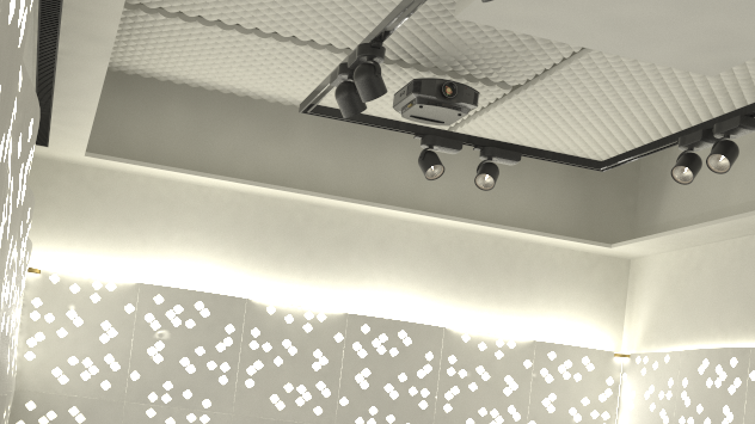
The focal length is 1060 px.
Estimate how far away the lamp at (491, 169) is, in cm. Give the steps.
Edge pixels: (495, 147), (486, 191)
Real size ≈ 19.7 cm
Size in pixels = √((495 − 486)² + (191 − 147)²) = 45 px
Distance = focal length × real size / size in pixels = 1060 × 19.7 / 45 = 464.0 cm
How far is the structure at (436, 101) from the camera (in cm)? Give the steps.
Edge pixels: (393, 95), (477, 106)
Real size ≈ 39.3 cm
Size in pixels = √((477 − 393)² + (106 − 95)²) = 85 px
Distance = focal length × real size / size in pixels = 1060 × 39.3 / 85 = 490.1 cm
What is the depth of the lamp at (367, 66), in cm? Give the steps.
Edge pixels: (368, 42), (370, 101)
Real size ≈ 20.4 cm
Size in pixels = √((370 − 368)² + (101 − 42)²) = 59 px
Distance = focal length × real size / size in pixels = 1060 × 20.4 / 59 = 366.5 cm
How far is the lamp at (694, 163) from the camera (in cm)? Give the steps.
Edge pixels: (709, 128), (677, 182)
Real size ≈ 24.7 cm
Size in pixels = √((709 − 677)² + (182 − 128)²) = 63 px
Distance = focal length × real size / size in pixels = 1060 × 24.7 / 63 = 415.6 cm
